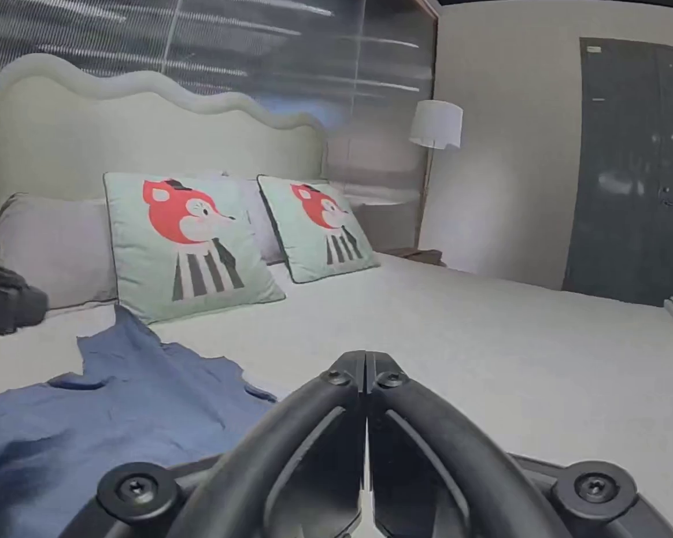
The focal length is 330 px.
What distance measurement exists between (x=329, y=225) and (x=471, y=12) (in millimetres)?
2837

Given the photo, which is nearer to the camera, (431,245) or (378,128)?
(378,128)

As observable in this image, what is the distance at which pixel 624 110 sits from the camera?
5.514 ft

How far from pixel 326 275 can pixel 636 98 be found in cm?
276.4

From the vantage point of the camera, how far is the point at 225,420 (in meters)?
0.389

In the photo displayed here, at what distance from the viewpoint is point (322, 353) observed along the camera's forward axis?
612mm

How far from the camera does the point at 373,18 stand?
180.8cm

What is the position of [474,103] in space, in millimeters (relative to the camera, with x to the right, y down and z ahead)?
(1220, -1445, 2464)

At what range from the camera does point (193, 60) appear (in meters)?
1.030

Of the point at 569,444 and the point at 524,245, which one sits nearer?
the point at 569,444

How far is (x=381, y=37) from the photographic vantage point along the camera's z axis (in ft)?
6.349

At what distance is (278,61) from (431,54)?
197.1 centimetres

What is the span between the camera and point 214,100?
44.33 inches

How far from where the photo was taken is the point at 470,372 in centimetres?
55.5

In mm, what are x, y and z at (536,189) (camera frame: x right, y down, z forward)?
(1638, -607, 2289)

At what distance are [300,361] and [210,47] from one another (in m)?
1.238

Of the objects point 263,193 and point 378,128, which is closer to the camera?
point 263,193
